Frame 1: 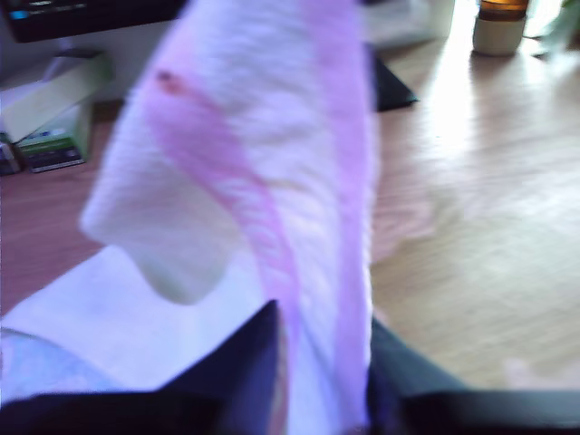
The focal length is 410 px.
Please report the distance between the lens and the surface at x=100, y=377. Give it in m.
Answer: Approximately 0.226 metres
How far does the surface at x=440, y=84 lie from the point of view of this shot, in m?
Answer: Approximately 0.474 metres
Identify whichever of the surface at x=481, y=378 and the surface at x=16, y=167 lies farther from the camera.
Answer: The surface at x=16, y=167
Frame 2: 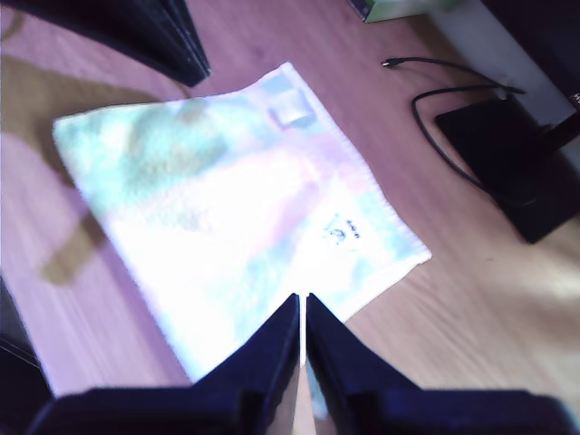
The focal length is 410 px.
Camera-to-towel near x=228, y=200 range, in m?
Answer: Approximately 0.330 metres
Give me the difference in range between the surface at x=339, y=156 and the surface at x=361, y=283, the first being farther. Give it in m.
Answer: Approximately 0.051 metres
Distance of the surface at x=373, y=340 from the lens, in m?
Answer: Approximately 0.319 metres
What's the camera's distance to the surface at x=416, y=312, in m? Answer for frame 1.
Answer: Approximately 0.244 metres
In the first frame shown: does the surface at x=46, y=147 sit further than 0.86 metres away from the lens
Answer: No
